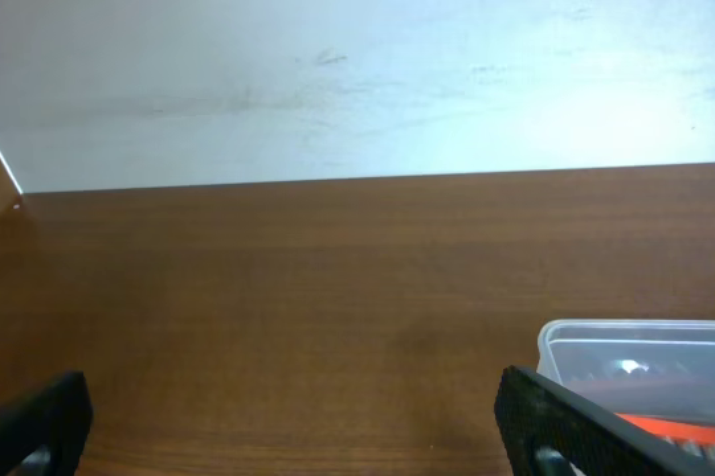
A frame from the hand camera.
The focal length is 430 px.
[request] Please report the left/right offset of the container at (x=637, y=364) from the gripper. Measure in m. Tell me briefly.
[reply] Around 0.23m to the right.
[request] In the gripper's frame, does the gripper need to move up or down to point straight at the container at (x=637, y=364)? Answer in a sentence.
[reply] It's down.
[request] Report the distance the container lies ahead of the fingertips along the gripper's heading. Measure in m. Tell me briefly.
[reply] Roughly 0.15m ahead of the tips.
